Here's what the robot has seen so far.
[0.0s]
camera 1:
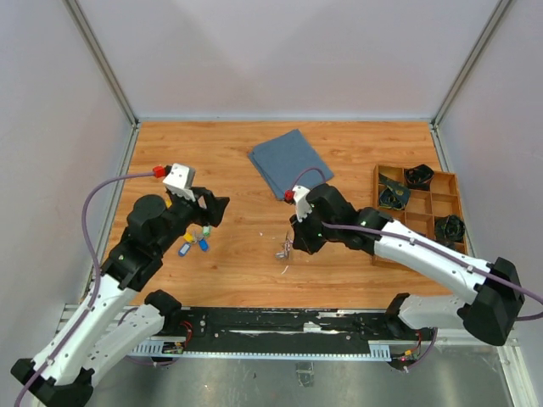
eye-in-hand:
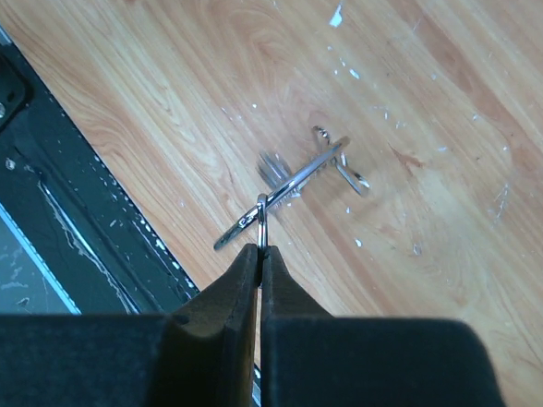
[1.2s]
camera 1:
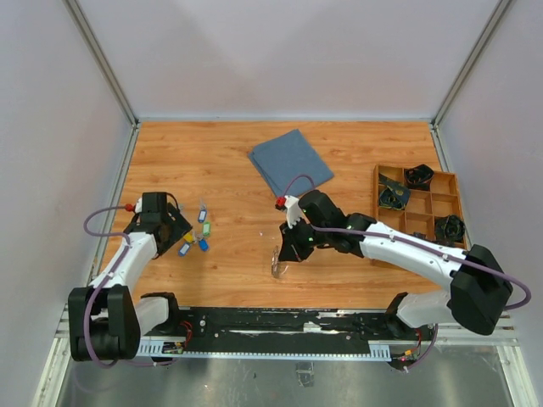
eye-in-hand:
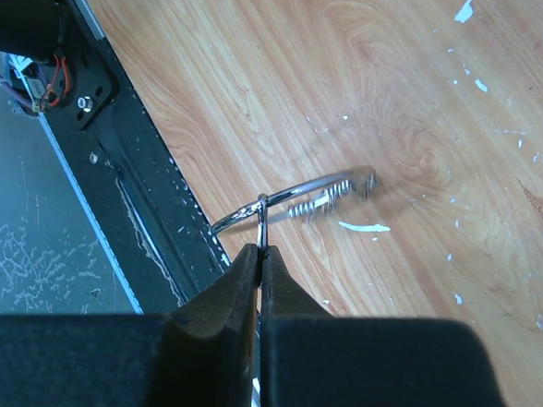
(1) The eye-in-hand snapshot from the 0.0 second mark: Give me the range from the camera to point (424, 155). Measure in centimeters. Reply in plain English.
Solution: The camera's distance to point (424, 155) comes out to 25.6cm.
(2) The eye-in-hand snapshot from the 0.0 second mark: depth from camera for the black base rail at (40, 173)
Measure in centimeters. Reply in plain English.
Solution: The camera sees the black base rail at (40, 173) at a depth of 34.3cm.
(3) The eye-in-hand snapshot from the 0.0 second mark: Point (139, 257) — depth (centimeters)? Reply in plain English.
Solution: Relative to the camera, point (139, 257) sits at a depth of 32.9cm.
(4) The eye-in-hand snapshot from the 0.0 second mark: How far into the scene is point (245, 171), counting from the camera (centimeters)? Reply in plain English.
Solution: The photo places point (245, 171) at a depth of 29.2cm.
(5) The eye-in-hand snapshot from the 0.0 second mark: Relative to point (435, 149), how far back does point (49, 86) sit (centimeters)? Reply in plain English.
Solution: Subtracting the depth of point (435, 149) from that of point (49, 86) gives 7.6cm.
